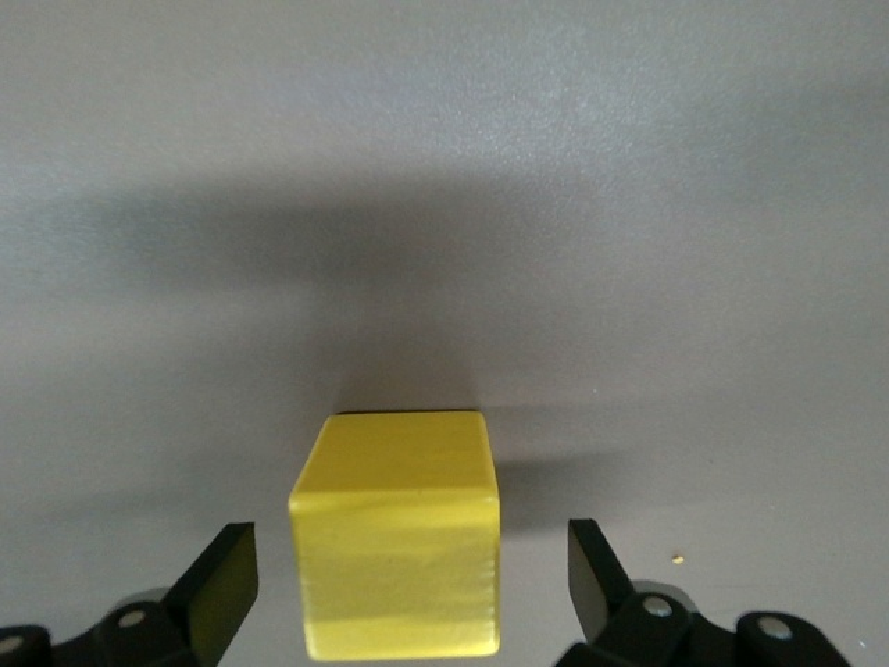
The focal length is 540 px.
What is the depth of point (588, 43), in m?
0.138
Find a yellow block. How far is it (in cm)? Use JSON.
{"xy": [393, 499], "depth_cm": 12.8}
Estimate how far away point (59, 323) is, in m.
0.157
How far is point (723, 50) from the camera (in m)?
0.139
